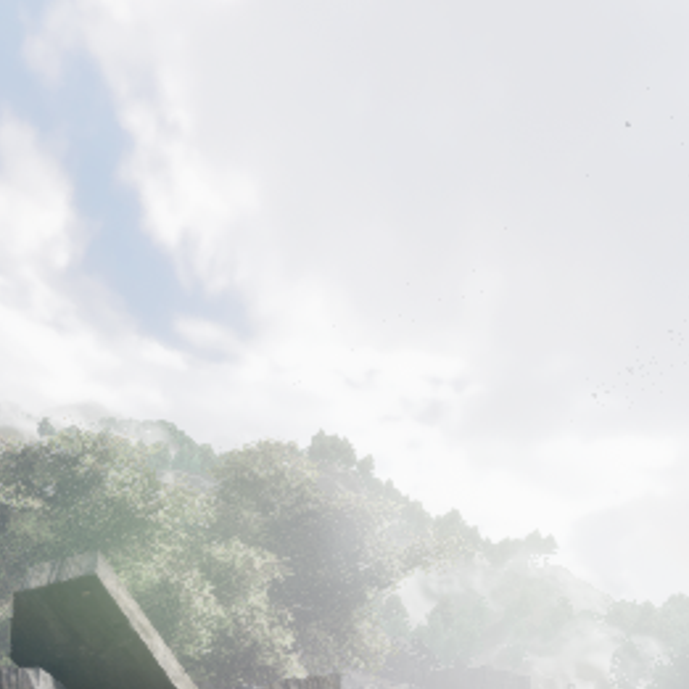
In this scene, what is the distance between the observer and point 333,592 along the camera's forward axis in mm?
30443

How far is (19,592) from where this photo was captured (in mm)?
4450

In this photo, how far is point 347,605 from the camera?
29.2 m

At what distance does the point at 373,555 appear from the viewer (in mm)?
28433

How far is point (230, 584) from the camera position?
62.3 ft

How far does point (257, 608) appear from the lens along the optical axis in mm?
20745

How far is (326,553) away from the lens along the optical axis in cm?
3106

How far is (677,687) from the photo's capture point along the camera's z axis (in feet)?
213
